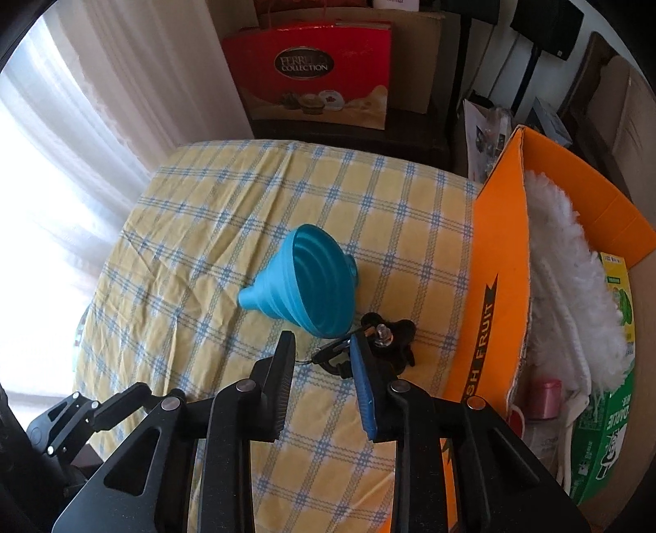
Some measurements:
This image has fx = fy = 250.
Question: How far is the spot at <152, 266> away from the orange box @ <499, 287> in centimeters? A rough figure will do. Format: JSON
Answer: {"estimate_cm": 27}

Question: Tell me the distance between the camera and the orange box @ <499, 287>. Use centimeters. A rough figure will do. Format: JSON
Answer: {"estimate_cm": 11}

Question: How far off is the spot at <398, 104> from whoever took this picture in centimeters? A rough figure will do. Format: JSON
Answer: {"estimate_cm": 48}

Question: The spot at <356, 401> or the spot at <121, 283>, which one's closer? Format: JSON
Answer: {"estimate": "spot at <356, 401>"}

Question: If you measured straight from the spot at <398, 104> to the spot at <245, 237> with a ruler, what would you get in centimeters? A rough figure will do. Format: JSON
Answer: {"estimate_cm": 52}

